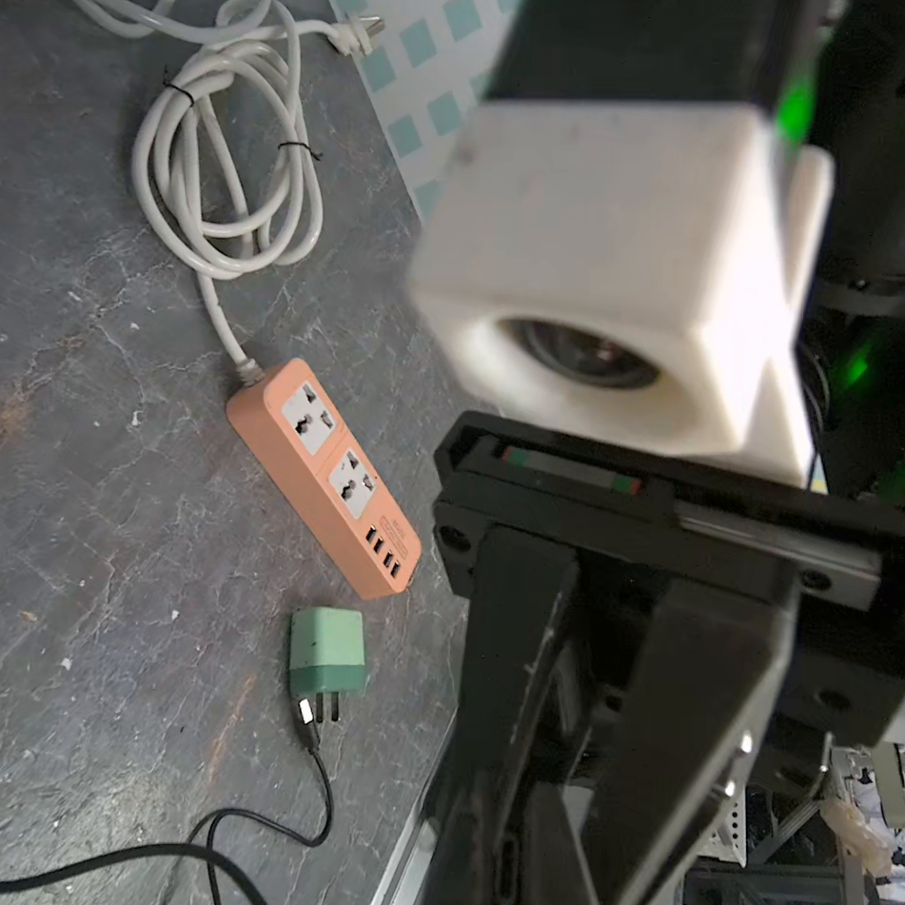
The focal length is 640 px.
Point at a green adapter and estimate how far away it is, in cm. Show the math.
Position in the image: (324, 630)
Endpoints: (323, 608), (330, 719)
Size in pixels = sqrt((330 - 323)^2 + (719 - 608)^2) = 111 px
Physical size ≈ 6.7 cm
Depth = focal length * physical size / size in pixels = 640 * 6.7 / 111 = 38.6 cm
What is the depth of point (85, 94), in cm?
33.4
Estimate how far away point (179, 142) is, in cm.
36.6
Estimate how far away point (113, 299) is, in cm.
32.7
